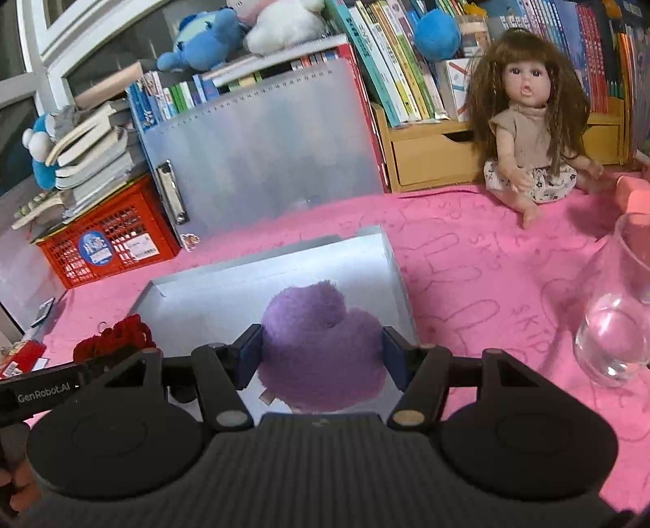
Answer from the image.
1. Compute the depth of the spot at [453, 303] in camera coordinates. Reply in plain English.
Looks like 9.5 inches.
2. Of the spot at [499, 29] and the spot at [248, 5], which is a longer way from the camera? Reply in plain English.
The spot at [248, 5] is further.
3. I'm trying to figure out if the spot at [571, 273] or the spot at [252, 505] is closer to the camera. Which? Reply in plain English.
That's the spot at [252, 505].
4. Please compute the straight-line distance between the spot at [571, 273] and the spot at [248, 5]. Reply in plain English.
23.3 inches or so.
5. Compute the depth of the spot at [316, 241] in camera coordinates. Reply in plain English.
Close to 12.9 inches.
